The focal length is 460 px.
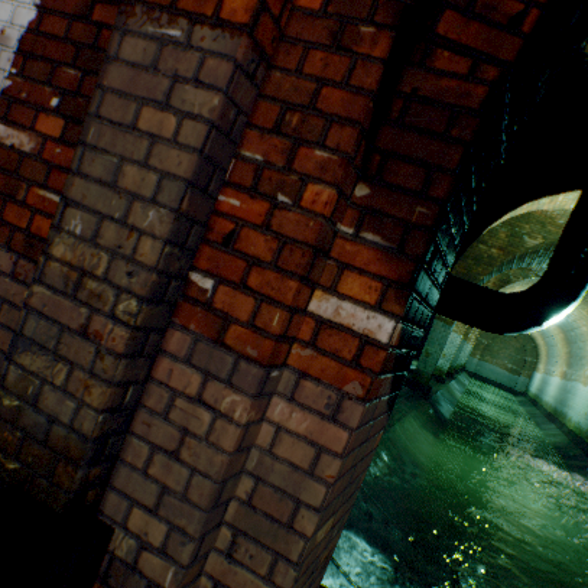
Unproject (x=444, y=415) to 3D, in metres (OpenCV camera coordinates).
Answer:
(3.62, 2.91, 10.52)

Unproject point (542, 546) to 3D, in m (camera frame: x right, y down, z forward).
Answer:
(3.02, 3.07, 5.07)

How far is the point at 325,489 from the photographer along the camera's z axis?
140cm

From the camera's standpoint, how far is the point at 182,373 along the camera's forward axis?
147cm

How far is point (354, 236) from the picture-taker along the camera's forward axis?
1.48m

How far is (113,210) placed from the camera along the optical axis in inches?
60.3

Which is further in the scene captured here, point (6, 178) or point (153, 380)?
point (6, 178)

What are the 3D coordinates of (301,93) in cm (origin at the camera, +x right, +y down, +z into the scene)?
(3, -59, 144)

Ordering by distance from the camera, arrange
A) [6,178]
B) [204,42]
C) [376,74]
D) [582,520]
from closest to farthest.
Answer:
[376,74] → [204,42] → [6,178] → [582,520]

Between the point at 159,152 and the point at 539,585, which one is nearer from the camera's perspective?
the point at 159,152

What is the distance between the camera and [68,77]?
1.95 m

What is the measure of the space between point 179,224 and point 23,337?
654 millimetres

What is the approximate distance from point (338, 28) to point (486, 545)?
5.08m

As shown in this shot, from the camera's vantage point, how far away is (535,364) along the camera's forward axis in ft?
102

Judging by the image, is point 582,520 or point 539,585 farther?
point 582,520

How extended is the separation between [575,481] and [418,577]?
7.66m

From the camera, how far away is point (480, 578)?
3.82m

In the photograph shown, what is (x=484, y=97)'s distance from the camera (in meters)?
1.37

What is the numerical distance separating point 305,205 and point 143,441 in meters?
0.89

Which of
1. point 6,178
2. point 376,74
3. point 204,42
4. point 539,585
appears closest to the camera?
point 376,74

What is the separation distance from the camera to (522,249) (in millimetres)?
9658

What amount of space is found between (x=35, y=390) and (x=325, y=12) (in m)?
1.47

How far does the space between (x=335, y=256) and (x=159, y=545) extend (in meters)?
1.05
